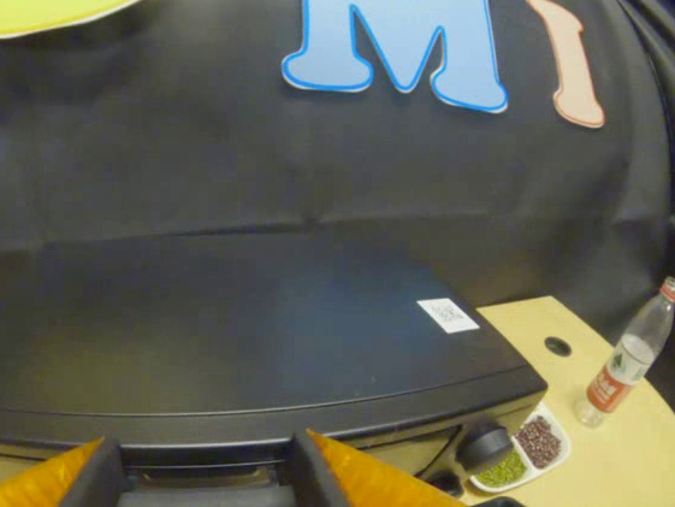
In the real scene, point <182, 59> and point <428, 491> are separated by 436 millimetres, point to point.
In this image, the depth of point <182, 59> is roughly 336 millimetres.
Point <507, 293> has a depth from the camera of 676 millimetres.
Point <339, 30> is farther from the camera than point <28, 195> by 61 millimetres.
The range from the camera to point <519, 290> is 689 millimetres.
